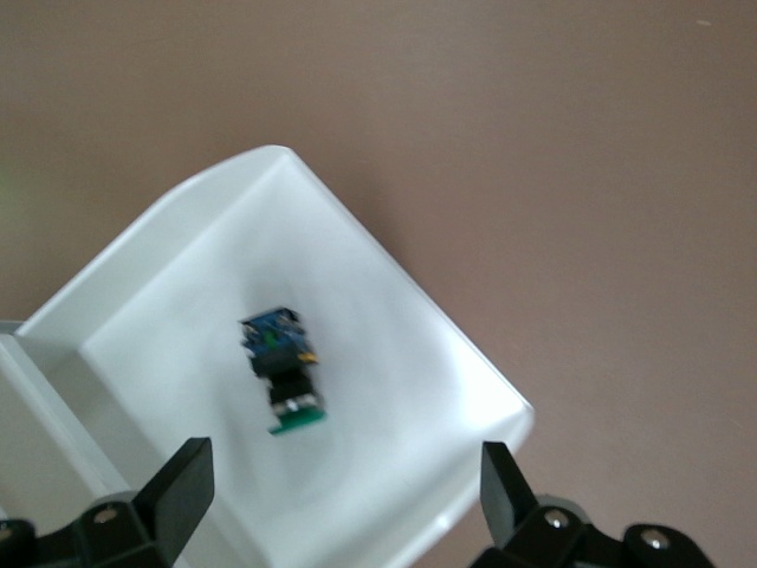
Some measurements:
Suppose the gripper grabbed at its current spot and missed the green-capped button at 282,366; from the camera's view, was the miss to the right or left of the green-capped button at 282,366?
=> right
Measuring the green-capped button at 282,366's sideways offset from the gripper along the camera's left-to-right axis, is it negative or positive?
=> negative
